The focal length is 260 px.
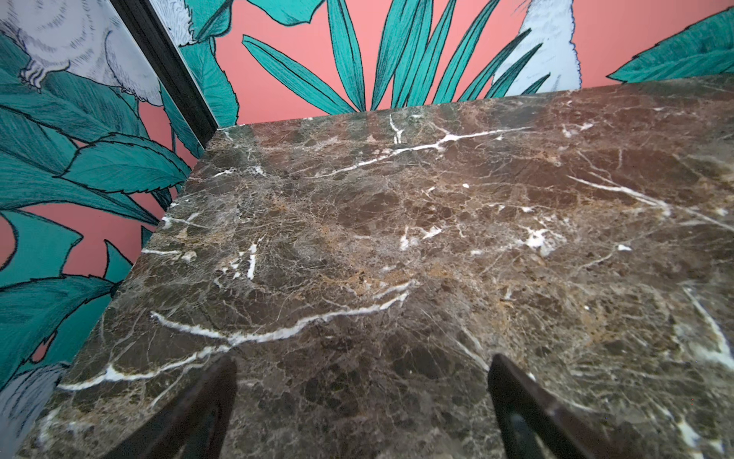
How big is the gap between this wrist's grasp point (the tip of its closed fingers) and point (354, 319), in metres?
0.12

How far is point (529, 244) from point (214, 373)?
0.25 meters

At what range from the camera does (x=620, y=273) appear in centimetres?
20.4

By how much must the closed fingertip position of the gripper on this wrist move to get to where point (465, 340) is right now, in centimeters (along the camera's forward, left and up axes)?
(9.4, -7.8, -3.0)

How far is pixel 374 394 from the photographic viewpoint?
6.85 inches

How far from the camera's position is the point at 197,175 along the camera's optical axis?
35.2cm

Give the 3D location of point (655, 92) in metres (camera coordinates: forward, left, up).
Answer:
(0.342, -0.396, 0.161)

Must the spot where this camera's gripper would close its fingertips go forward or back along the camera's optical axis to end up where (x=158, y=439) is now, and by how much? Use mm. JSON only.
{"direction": "back", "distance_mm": 33}

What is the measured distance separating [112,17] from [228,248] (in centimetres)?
31.9

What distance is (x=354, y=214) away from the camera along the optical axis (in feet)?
0.90

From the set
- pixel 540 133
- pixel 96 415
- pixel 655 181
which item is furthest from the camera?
pixel 540 133

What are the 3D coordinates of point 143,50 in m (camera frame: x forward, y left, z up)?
(0.356, 0.300, 0.222)

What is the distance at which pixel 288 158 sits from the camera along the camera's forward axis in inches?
13.86

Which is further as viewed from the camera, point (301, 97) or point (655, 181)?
point (301, 97)

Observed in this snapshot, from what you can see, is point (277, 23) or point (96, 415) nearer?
point (96, 415)

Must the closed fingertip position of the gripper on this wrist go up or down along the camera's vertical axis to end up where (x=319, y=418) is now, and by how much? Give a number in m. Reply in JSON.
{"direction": "down", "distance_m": 0.071}

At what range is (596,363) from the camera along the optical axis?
17.0 centimetres

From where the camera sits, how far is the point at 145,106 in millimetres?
356

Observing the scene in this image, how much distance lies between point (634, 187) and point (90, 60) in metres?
0.59

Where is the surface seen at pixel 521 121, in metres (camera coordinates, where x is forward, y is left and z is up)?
(0.340, -0.214, 0.124)

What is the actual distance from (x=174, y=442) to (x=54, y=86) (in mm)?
364

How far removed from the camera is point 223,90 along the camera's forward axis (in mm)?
418

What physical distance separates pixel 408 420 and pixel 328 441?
52 mm

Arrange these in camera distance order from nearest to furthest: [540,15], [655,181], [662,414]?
[662,414]
[655,181]
[540,15]

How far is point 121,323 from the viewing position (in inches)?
9.00

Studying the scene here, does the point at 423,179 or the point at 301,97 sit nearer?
the point at 423,179
